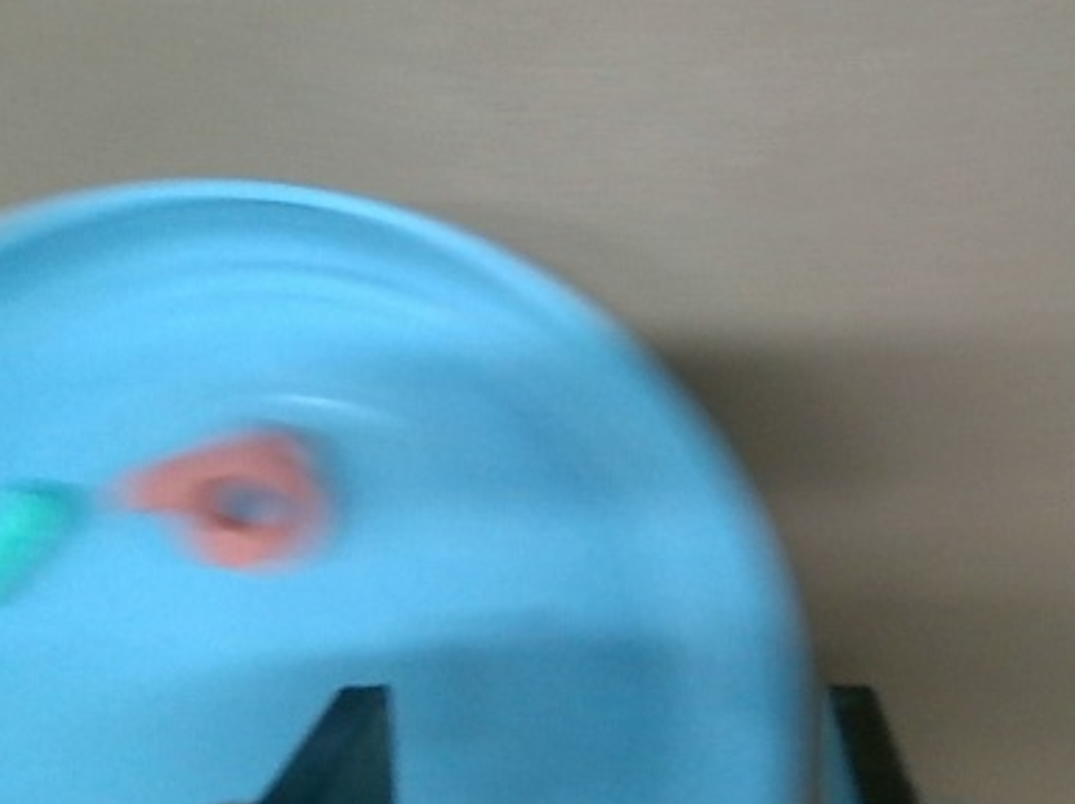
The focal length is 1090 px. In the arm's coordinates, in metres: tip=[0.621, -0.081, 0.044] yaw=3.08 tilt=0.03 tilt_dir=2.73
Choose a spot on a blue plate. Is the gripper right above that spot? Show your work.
Blue plate: at (548, 565)
Where the gripper would land: (612, 633)
Offset right in the image ≈ -0.012 m
Offset up in the image ≈ 0.013 m
Image right, in the arm's axes = (cos(yaw), sin(yaw)) = (cos(3.08), sin(3.08)) = (-0.998, 0.062)
Image up, in the arm's axes = (-sin(yaw), cos(yaw)) = (-0.062, -0.998)
Move = offset right × image right + offset up × image up = -0.012 × (-0.998, 0.062) + 0.013 × (-0.062, -0.998) = (0.011, -0.014) m
New position = tip + move = (0.621, -0.081) + (0.011, -0.014) = (0.632, -0.095) m
Distance to move = √(0.011² + (-0.014)²) = 0.018 m
Lined up (within 0.02 m)? 0.018 < 0.02, so yes
